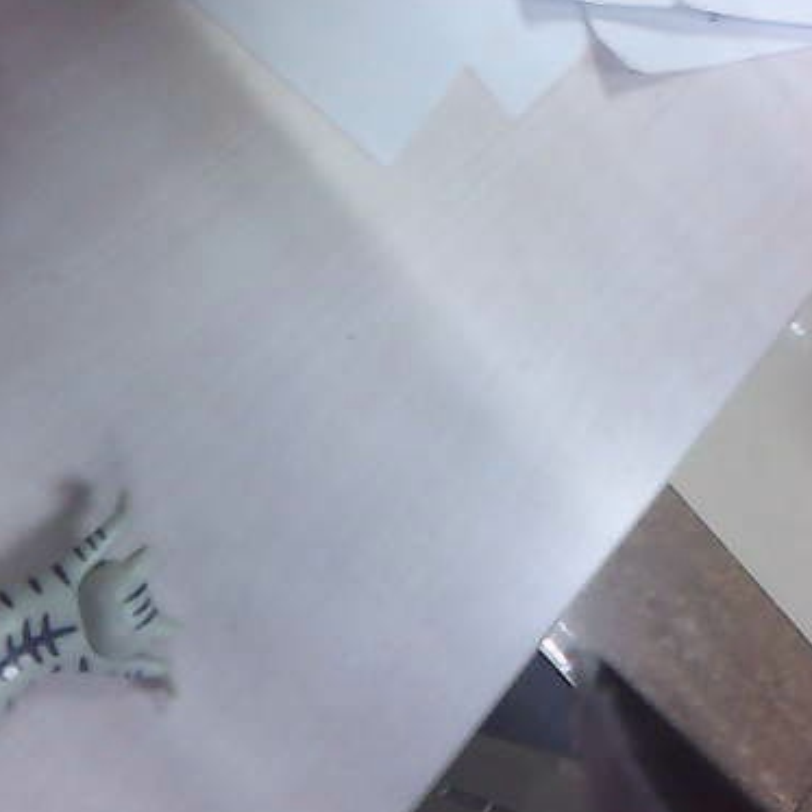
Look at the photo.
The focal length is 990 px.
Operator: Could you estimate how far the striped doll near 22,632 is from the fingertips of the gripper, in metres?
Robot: That's about 0.101 metres.
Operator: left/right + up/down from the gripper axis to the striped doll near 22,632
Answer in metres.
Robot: It's 0.041 metres left and 0.063 metres down.
